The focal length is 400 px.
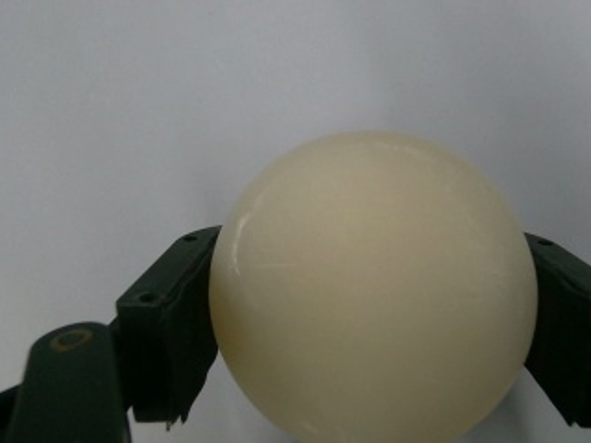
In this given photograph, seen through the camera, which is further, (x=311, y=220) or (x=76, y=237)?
(x=76, y=237)

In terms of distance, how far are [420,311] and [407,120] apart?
5.9cm

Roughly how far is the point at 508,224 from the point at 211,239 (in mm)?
61

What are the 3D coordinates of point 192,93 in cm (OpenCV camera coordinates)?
(-2.9, -3.7, 11.8)

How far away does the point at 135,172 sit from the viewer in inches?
4.67

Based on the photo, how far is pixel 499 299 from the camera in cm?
7.0

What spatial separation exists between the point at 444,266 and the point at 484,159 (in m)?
0.050

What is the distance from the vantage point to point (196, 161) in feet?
0.381

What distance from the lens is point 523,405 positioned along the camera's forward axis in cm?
10.0

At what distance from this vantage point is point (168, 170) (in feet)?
0.385

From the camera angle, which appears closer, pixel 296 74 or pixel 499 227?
pixel 499 227

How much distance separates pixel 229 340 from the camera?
0.253 feet

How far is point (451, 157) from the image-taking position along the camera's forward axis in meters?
0.074

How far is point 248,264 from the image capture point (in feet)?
0.247

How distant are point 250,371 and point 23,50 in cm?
12.0

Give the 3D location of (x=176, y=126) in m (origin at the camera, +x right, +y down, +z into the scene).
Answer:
(-0.034, -0.027, 0.118)

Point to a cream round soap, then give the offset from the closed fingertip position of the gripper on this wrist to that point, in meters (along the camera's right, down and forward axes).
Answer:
[373, 285], offset (-0.002, 0.005, -0.041)
